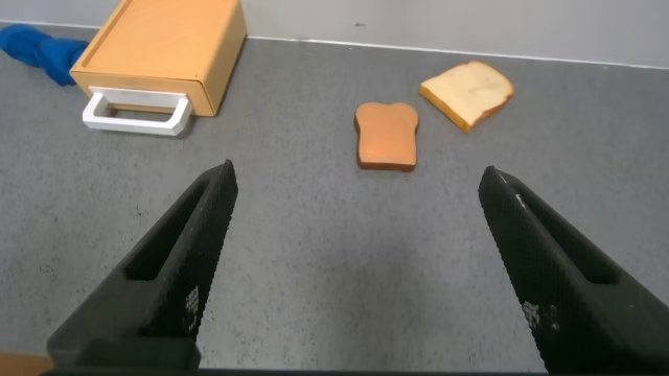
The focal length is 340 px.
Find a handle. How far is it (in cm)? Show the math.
Location: (98, 120)
Edges: (86, 107), (189, 115)
Size in pixels = √((189 − 86)² + (115 − 107)²) = 103 px
Physical size ≈ 15.2 cm
Distance from the camera = focal length × physical size / size in pixels = 340 × 15.2 / 103 = 50.2 cm
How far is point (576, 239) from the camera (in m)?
0.086
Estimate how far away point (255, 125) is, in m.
0.531
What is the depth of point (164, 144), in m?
0.512
